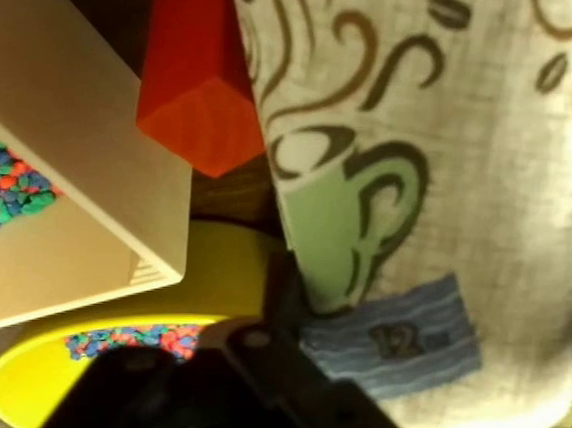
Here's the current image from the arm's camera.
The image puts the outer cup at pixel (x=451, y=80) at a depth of 122 millimeters.
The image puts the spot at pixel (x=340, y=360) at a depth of 149 millimeters.
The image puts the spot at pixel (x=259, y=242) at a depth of 310 millimeters.
